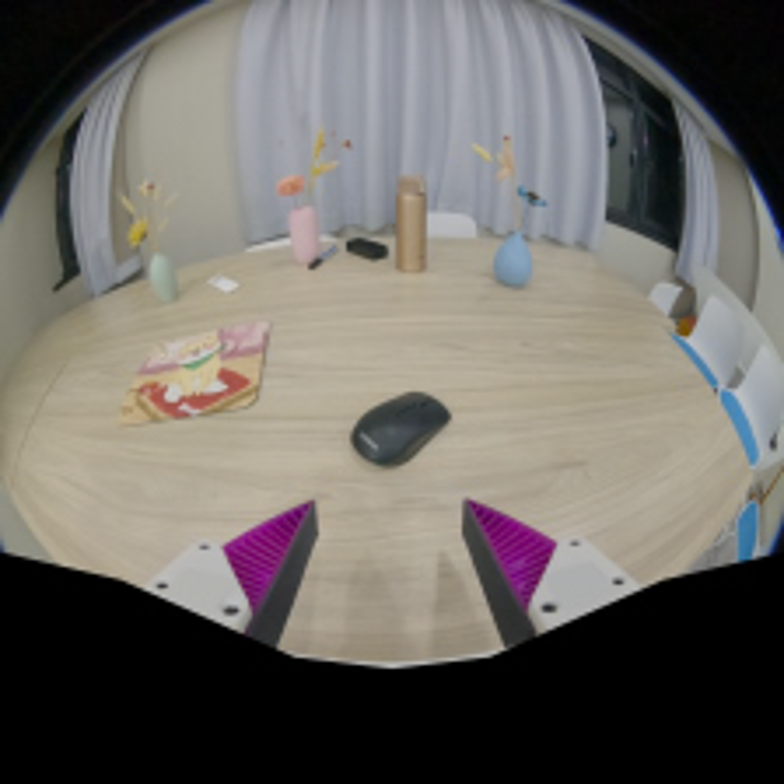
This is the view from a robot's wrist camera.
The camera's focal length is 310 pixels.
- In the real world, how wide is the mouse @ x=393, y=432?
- About 55 millimetres
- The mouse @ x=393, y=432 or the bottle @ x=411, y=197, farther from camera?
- The bottle
